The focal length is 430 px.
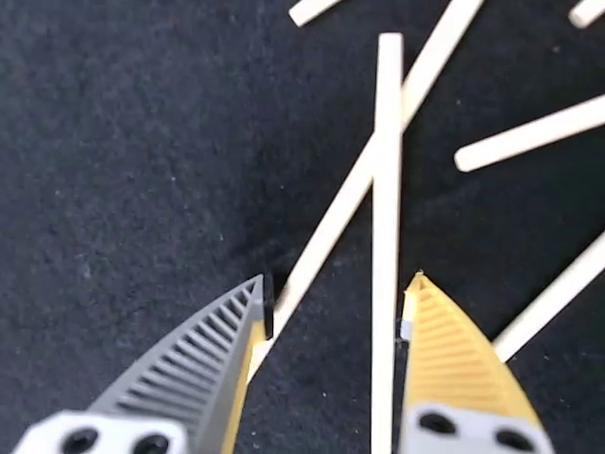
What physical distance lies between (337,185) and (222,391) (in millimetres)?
53

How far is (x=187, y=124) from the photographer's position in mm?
104

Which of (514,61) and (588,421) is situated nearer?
(514,61)

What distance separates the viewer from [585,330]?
0.112 meters

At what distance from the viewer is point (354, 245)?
0.361ft

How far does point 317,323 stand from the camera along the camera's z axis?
118 mm

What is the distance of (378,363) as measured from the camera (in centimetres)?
12.0

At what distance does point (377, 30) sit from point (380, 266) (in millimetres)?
56

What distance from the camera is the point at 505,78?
0.312 feet

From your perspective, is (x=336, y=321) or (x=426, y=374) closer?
(x=426, y=374)

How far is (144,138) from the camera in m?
0.106

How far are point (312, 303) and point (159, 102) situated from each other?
0.210 feet

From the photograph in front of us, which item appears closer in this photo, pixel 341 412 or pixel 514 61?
pixel 514 61

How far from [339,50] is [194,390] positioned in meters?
0.078

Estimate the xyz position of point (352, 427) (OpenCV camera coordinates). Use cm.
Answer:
(1.8, 6.1, 12.7)

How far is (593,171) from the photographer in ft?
0.327

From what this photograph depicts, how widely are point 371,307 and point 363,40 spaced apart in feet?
0.217

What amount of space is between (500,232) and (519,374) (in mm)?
42

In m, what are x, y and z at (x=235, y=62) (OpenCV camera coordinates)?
(-0.013, -0.036, 0.099)

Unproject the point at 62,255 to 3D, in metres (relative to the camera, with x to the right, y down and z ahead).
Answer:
(-0.063, 0.009, 0.118)

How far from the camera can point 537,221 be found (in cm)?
10.4
